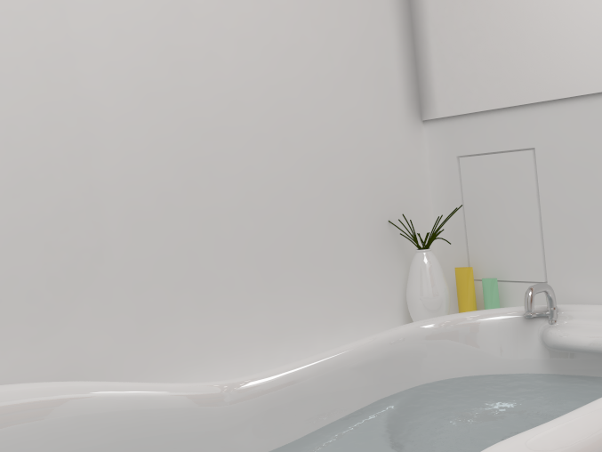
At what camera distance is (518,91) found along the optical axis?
74.9 inches

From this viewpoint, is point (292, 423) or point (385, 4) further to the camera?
point (385, 4)

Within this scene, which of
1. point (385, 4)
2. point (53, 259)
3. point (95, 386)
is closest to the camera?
point (95, 386)

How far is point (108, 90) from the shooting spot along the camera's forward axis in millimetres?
1559

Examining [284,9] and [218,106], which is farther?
[284,9]

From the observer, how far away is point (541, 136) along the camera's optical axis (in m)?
1.88

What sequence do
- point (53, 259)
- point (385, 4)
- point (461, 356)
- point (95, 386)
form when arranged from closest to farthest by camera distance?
1. point (95, 386)
2. point (53, 259)
3. point (461, 356)
4. point (385, 4)

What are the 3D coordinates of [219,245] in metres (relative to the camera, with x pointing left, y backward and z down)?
(0.18, -1.72, 0.04)

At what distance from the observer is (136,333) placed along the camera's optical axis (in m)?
1.59

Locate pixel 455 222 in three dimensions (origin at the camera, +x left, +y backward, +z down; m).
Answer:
(-0.42, -2.11, -0.01)

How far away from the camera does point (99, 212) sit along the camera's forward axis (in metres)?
1.54

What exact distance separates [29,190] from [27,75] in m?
0.21

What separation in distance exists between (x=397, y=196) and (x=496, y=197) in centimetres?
26

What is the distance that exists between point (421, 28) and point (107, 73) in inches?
36.4

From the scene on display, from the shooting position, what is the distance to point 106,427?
1.34 meters

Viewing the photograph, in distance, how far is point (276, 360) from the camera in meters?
1.81

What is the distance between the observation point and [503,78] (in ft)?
6.33

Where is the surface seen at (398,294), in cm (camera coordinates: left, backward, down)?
(-26, -208, 18)

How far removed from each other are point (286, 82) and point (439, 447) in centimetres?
90

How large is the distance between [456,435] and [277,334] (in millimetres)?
532

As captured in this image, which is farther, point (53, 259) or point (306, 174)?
point (306, 174)

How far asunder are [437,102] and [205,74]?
693 mm

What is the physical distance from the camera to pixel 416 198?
83.8 inches
